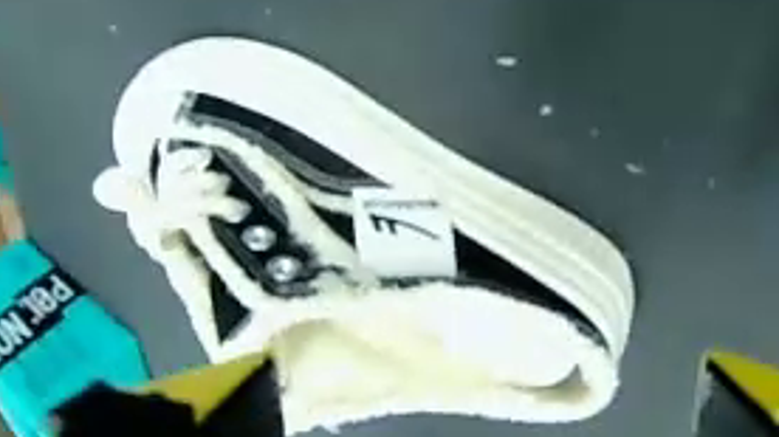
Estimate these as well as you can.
**To line the shoebox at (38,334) up horizontally with the shoe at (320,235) in the image, which way should it not slide, right or left?**
left

**If you cut the photo vertically between the shoe and the shoebox, would the shoebox be on the left-hand piece?**
yes

**First claim: the shoebox is nearer the camera than the shoe. Second claim: the shoe is nearer the camera than the shoebox. Which is true, the second claim or the first claim?**
the second claim

**Suppose you list the objects from nearest to farthest relative to the camera. Is the shoebox listed earlier than the shoe?**
no

